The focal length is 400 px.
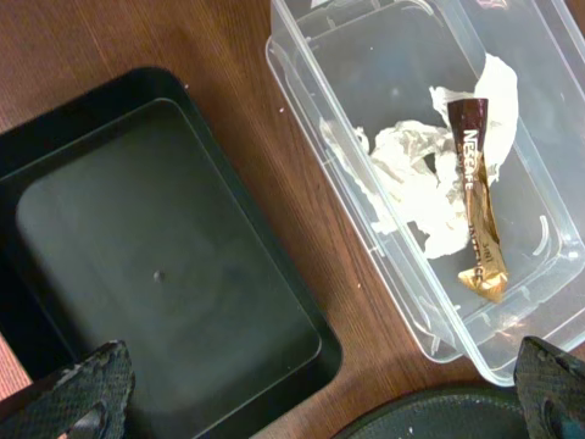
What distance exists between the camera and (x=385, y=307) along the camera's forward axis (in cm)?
34.2

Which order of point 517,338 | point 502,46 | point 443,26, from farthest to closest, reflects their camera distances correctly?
point 443,26
point 502,46
point 517,338

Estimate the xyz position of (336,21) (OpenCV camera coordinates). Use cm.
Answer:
(4.0, -17.7, 35.0)

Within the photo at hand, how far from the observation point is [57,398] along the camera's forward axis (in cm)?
7.3

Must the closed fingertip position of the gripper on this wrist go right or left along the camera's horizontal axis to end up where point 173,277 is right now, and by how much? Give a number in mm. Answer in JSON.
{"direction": "left", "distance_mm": 102}

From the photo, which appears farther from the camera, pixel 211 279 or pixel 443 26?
pixel 443 26

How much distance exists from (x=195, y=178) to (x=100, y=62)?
0.394ft

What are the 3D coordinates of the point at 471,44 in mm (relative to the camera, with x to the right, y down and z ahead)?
(168, -165, 357)

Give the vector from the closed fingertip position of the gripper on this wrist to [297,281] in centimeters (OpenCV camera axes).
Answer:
(-0.3, 1.6, 23.0)

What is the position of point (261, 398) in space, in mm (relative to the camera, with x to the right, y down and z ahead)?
(-25, 146, 325)

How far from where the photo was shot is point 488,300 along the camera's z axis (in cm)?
34.5

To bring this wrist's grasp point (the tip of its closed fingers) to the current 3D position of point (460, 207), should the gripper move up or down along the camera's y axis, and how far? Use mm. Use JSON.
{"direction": "up", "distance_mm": 44}

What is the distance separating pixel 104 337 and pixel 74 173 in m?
0.130

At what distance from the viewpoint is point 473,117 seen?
31.0 cm

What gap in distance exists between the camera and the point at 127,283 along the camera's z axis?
323 millimetres

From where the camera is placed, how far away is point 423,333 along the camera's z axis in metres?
0.341

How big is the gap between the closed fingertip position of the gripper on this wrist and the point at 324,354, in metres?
0.245

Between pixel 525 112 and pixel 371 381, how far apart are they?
0.917 ft

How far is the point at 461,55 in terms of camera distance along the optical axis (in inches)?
14.14

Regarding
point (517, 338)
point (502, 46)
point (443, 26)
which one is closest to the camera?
point (517, 338)

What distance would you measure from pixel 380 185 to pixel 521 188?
0.188 metres

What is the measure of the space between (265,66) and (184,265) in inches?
7.13

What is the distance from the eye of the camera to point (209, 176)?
0.333 meters

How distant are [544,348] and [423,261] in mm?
170

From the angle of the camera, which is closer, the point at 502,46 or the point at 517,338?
the point at 517,338

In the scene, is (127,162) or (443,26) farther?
(443,26)

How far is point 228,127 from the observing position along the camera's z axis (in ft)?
1.112
